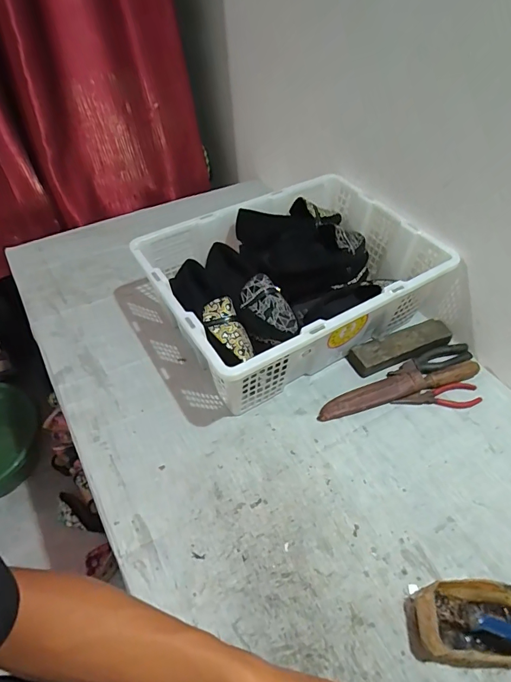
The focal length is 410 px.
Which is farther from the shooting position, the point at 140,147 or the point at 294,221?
the point at 140,147

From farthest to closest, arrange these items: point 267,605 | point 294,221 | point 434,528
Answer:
point 294,221
point 434,528
point 267,605

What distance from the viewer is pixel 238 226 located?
77.4cm

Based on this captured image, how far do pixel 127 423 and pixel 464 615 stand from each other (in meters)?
0.52

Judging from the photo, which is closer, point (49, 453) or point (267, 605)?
point (267, 605)

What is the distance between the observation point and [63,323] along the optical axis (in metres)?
0.80

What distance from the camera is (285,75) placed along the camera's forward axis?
100.0 cm

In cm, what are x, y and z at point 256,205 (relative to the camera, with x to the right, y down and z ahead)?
(0.3, -26.9, 81.8)

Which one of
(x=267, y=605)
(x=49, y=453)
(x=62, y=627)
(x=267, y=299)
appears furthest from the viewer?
(x=49, y=453)

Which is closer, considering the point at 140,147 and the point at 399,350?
the point at 399,350

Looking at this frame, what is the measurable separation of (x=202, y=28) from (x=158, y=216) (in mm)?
709

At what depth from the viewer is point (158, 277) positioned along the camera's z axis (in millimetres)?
654

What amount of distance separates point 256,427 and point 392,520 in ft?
0.79

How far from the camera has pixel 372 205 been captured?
802mm

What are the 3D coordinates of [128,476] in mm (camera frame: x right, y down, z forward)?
(-188, 200, 608)

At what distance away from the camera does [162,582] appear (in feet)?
1.72

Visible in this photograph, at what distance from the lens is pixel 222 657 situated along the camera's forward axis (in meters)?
0.33

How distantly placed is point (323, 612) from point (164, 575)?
20.5cm

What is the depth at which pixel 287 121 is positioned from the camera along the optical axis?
3.620ft

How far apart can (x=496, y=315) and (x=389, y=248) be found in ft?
0.76

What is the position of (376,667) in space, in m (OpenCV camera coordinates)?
(0.139, 0.376, 0.474)

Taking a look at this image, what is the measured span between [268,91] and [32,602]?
3.668ft

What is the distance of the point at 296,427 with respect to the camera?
0.67m
